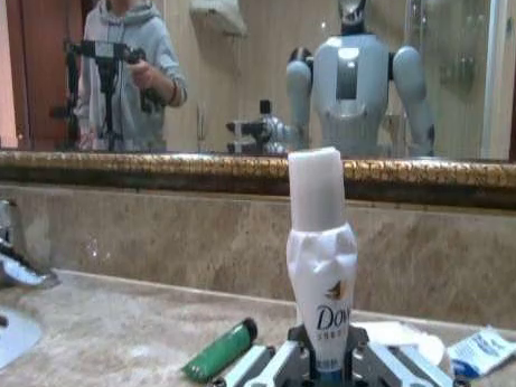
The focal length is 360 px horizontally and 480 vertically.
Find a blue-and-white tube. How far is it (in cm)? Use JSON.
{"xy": [482, 351], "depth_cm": 44.2}
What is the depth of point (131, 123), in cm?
141.8
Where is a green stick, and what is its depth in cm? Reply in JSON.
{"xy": [221, 351], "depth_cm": 43.3}
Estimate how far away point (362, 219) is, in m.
0.544
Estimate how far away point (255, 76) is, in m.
2.524
